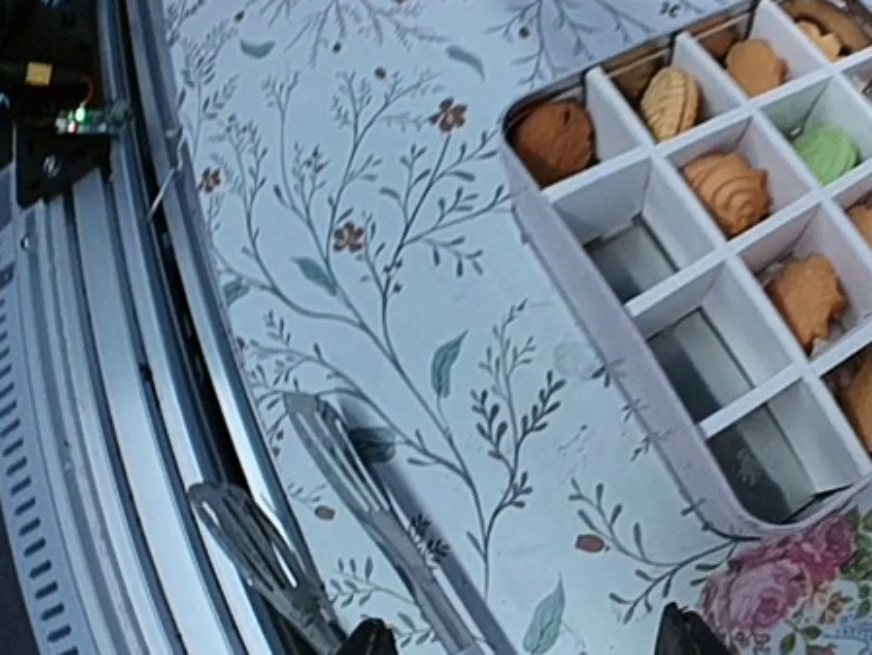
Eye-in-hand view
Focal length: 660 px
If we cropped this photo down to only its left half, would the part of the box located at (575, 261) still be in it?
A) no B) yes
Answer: A) no
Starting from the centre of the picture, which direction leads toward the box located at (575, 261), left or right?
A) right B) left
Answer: A) right
